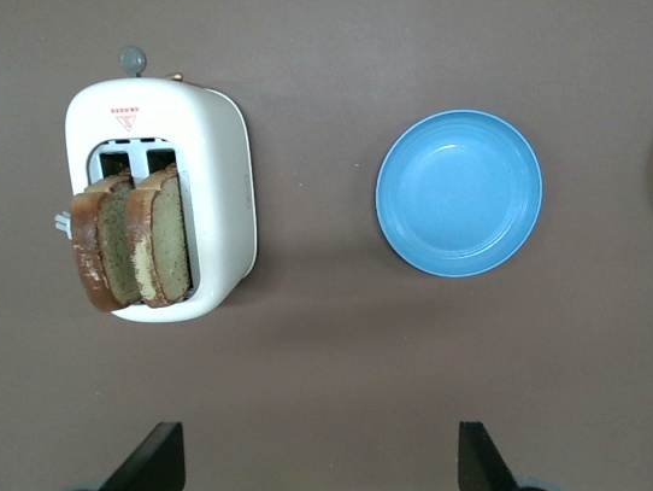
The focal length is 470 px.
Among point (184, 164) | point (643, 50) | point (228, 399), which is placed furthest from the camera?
point (228, 399)

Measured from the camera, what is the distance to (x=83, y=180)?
1.378 ft

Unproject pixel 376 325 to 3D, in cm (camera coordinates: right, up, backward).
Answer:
(6.6, -10.4, -61.0)

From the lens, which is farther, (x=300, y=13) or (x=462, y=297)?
(x=462, y=297)

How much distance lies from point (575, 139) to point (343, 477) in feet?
1.804

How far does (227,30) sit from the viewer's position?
1.771 feet

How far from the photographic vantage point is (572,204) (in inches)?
22.22

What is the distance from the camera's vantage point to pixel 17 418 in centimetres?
66.3

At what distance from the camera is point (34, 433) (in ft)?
2.191

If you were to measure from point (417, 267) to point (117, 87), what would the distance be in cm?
36.6

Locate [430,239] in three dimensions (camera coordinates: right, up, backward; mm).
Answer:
(130, 8, -574)

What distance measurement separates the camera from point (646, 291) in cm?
58.4

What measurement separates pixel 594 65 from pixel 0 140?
2.327 ft

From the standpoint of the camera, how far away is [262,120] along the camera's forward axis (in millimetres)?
559

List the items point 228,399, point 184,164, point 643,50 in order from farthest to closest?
point 228,399 → point 643,50 → point 184,164

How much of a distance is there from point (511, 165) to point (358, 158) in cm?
18.4

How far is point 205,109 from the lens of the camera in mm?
426

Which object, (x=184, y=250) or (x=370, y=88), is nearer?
(x=184, y=250)

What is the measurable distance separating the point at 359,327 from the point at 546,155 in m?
0.317

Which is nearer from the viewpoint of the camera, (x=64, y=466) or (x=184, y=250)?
(x=184, y=250)

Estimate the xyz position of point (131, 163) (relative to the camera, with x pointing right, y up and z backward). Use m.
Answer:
(-0.171, 0.072, -0.421)

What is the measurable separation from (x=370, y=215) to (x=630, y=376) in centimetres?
42.4

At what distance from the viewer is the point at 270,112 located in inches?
21.94
